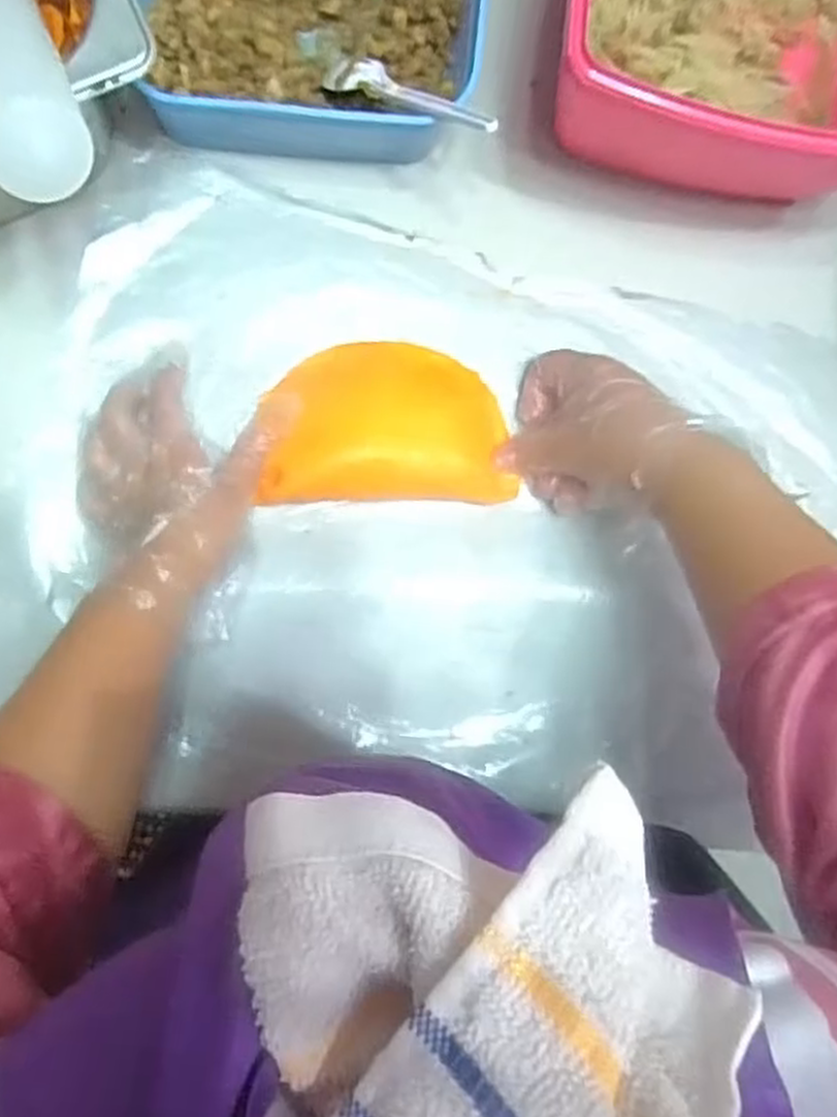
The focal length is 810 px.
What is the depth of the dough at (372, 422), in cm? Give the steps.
Edge pixels: (258, 482), (519, 482)
Actual size across the view: about 15.6 cm
Apparent size = 519 - 258 = 261 px
Distance = focal length * actual size / apparent size = 810 * 15.6 / 261 = 48.4 cm
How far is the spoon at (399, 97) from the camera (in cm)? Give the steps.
Edge pixels: (324, 77), (498, 123)
Actual size across the view: about 10.1 cm
Apparent size = sqrt((498 - 324)^2 + (123 - 77)^2) = 180 px
Distance = focal length * actual size / apparent size = 810 * 10.1 / 180 = 45.5 cm
